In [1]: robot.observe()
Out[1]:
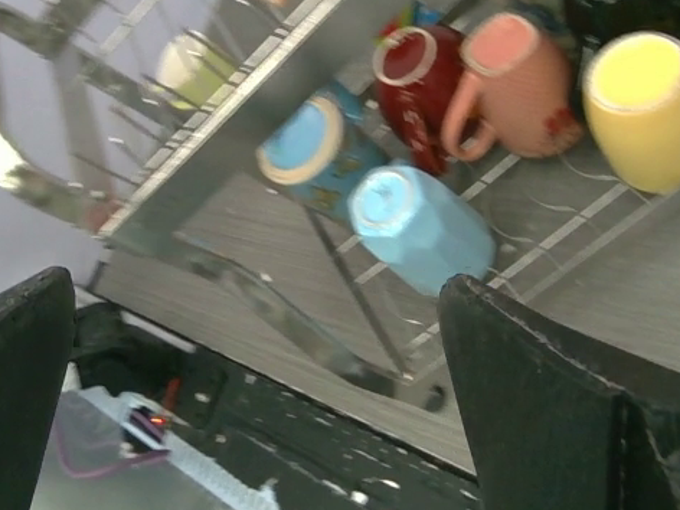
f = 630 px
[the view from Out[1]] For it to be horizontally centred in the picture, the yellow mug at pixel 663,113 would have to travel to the left.
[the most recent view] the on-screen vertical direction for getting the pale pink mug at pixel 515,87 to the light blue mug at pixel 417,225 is down
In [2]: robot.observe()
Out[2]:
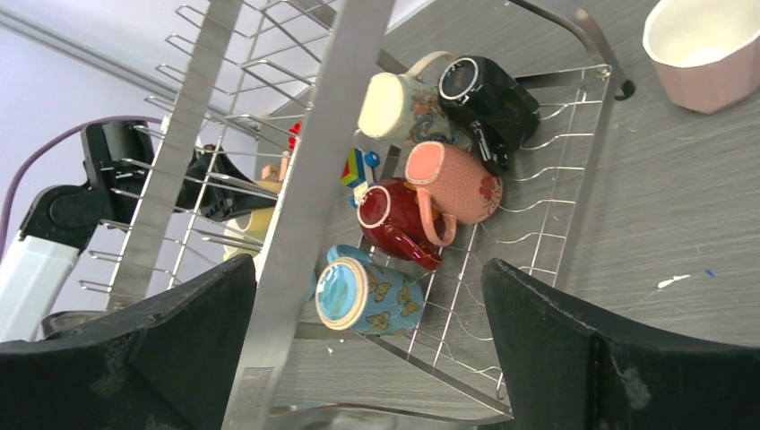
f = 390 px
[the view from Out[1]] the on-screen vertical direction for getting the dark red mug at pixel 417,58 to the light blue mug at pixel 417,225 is down
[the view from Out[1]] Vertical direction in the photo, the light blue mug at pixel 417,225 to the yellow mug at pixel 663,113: up.
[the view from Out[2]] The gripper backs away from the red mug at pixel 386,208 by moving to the left.
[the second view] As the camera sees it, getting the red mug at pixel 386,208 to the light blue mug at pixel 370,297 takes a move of 1.9 centimeters to the left, 9.9 centimeters down and 4.8 centimeters back.
